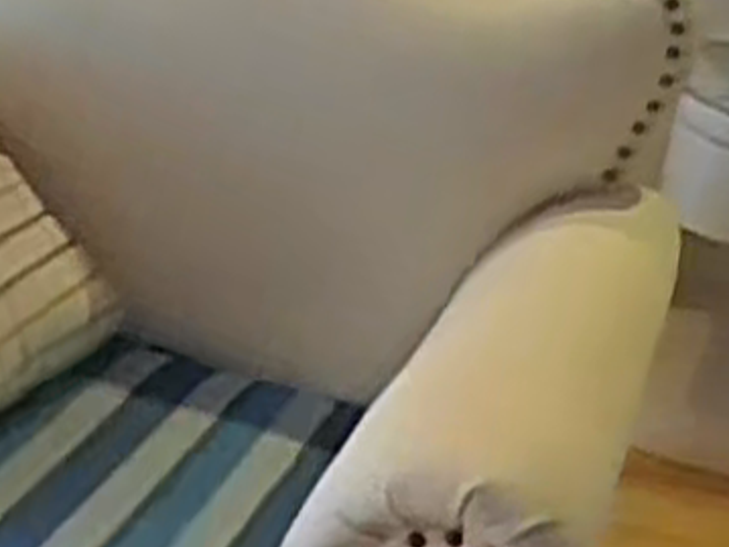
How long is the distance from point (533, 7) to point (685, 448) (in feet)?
2.25

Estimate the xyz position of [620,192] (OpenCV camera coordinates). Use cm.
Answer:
(28.4, -9.1, 181.7)

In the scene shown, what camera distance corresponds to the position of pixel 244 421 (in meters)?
1.56

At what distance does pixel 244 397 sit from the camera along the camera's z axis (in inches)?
62.96

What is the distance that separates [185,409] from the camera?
1.58 metres

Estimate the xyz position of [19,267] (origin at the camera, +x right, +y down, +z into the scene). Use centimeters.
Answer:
(-32.8, -0.6, 153.4)

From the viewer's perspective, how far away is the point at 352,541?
1155mm

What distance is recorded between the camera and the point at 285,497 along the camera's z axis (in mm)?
1373

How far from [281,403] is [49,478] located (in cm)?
27.9

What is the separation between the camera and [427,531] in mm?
1140

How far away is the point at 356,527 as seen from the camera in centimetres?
114.9

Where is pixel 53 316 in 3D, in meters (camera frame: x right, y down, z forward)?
(-0.296, 0.041, 1.544)

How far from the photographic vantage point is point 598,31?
220.7cm

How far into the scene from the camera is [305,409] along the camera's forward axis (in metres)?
1.66
